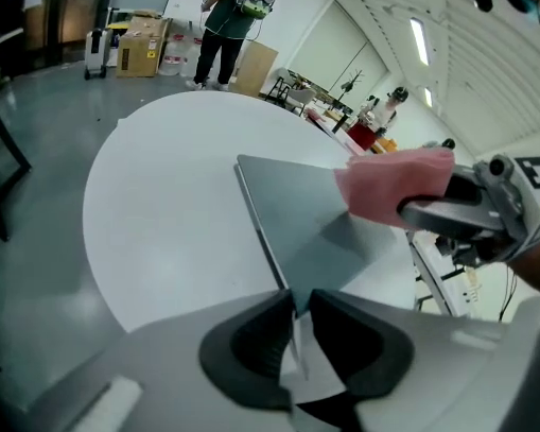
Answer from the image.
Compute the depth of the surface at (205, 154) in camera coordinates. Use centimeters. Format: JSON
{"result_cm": 16.0}
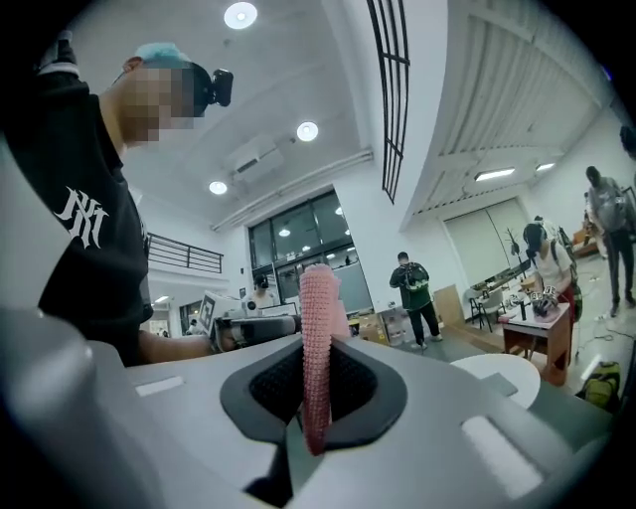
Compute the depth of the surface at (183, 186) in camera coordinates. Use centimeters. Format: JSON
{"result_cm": 393.0}
